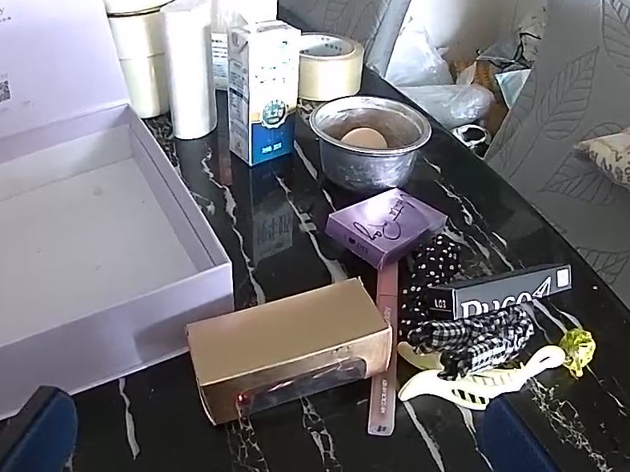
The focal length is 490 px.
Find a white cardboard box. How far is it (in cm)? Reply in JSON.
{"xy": [51, 250], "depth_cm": 34.6}
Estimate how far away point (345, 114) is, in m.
0.419
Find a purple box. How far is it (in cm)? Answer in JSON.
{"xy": [389, 225], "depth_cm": 33.6}
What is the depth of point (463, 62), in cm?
210.4
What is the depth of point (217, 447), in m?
0.245
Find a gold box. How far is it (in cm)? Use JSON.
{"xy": [256, 358], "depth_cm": 23.8}
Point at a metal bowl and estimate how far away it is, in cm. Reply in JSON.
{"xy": [367, 171], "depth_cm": 37.4}
